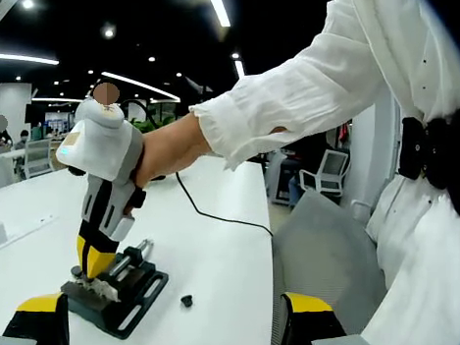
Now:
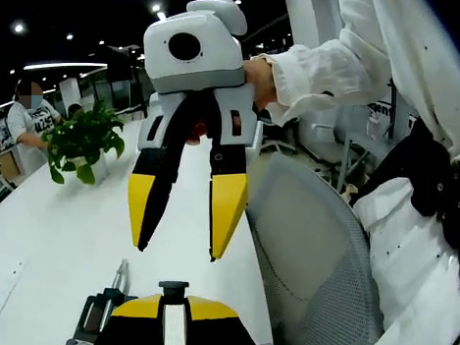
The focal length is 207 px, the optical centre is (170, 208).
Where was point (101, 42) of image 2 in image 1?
[178, 74]
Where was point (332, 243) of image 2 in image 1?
[344, 257]
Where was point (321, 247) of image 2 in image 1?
[334, 262]
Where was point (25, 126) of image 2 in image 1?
hidden
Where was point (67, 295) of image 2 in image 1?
hidden
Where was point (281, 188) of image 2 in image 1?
[308, 217]
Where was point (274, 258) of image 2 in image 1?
[288, 275]
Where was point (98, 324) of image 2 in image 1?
[108, 272]
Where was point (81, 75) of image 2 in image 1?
[152, 100]
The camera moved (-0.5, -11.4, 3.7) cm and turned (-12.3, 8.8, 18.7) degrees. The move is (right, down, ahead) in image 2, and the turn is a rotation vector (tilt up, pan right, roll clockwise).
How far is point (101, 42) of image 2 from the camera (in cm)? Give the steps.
Match in image 1: (178, 74)
Lens distortion: too large to triangulate
Depth ≈ 397.0 cm
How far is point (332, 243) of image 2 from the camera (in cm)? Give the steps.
Match in image 1: (344, 257)
Lens distortion: too large to triangulate
Depth ≈ 23.6 cm
